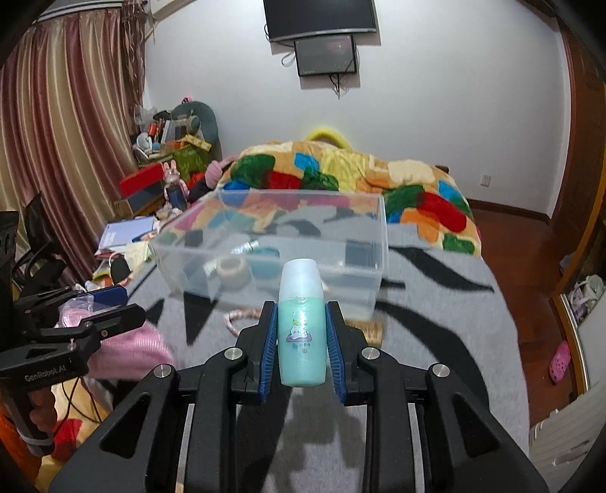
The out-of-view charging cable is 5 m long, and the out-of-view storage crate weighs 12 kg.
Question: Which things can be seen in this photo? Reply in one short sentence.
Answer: A bottle held in a gripper, a clear plastic bin, a bed with a colourful blanket, striped curtains and a wall-mounted screen are in view.

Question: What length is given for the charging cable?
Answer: 5 m

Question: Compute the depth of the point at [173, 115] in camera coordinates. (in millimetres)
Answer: 1565

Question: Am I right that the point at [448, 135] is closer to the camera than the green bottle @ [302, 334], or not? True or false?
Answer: false

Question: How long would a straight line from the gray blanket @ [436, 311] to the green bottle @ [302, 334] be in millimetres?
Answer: 182

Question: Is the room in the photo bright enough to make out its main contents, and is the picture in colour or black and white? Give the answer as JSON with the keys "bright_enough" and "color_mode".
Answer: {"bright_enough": true, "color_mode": "colour"}

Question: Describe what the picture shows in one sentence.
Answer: A black gripper holds a pale green bottle with a white cap in front of a bed in a cluttered bedroom.

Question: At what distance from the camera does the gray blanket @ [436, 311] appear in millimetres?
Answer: 211

